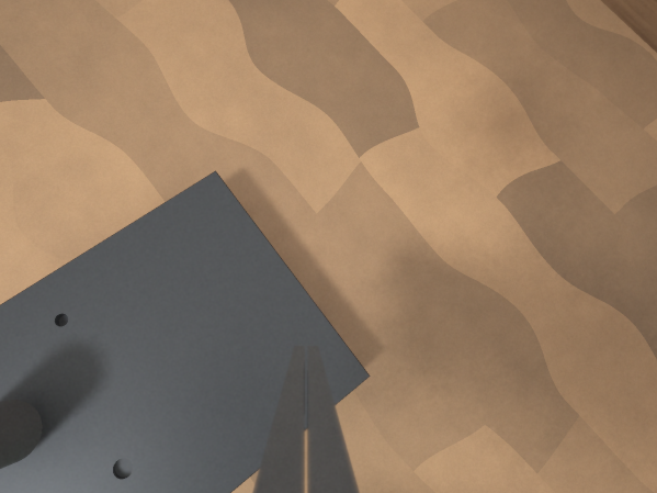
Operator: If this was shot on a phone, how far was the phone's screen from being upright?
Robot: 72 deg
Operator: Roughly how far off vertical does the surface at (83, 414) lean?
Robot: 90 deg
